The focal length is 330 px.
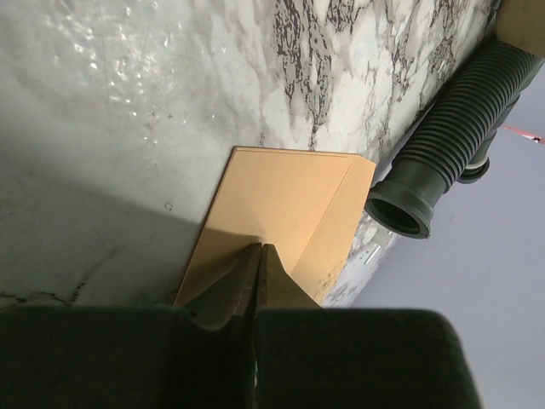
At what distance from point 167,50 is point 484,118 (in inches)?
9.89

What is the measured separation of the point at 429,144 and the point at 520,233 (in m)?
0.707

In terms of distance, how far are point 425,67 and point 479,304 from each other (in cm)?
74.0

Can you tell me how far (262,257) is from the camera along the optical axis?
125 mm

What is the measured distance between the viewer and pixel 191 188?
9.4cm

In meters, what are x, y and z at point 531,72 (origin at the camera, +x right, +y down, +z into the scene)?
(0.213, -0.113, 0.274)

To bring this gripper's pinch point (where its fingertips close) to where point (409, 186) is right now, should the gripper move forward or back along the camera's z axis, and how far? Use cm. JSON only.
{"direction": "forward", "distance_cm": 7.9}

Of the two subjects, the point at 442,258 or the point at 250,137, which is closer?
the point at 250,137

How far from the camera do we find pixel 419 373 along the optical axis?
31mm

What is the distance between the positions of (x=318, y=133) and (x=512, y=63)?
0.216m

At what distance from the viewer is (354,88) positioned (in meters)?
0.139

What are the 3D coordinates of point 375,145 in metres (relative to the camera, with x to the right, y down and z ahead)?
(0.064, -0.040, 0.211)

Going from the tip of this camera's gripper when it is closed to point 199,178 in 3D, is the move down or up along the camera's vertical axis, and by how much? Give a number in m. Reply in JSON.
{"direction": "up", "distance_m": 0.027}

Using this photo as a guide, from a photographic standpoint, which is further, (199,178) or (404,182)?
(404,182)

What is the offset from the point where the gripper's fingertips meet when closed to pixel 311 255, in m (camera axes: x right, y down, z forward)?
(0.030, 0.011, 0.064)

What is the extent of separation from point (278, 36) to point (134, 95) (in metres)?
0.042

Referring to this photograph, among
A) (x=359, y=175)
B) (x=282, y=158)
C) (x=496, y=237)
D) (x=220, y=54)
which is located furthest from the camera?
(x=496, y=237)

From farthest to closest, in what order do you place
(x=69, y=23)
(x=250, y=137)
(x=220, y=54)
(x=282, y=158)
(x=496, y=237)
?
1. (x=496, y=237)
2. (x=282, y=158)
3. (x=250, y=137)
4. (x=220, y=54)
5. (x=69, y=23)

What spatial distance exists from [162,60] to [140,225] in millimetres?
42

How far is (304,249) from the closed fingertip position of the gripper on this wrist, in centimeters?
5.8

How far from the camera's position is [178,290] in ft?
0.400

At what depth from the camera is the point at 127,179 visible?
0.246 ft

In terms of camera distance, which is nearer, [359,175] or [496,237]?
[359,175]

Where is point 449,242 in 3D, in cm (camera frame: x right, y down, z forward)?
(42.3, 8.2, 80.8)

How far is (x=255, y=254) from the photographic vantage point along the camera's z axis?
0.420 feet

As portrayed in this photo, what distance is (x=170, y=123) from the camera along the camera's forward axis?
76mm

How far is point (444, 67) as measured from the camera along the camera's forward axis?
0.777 feet
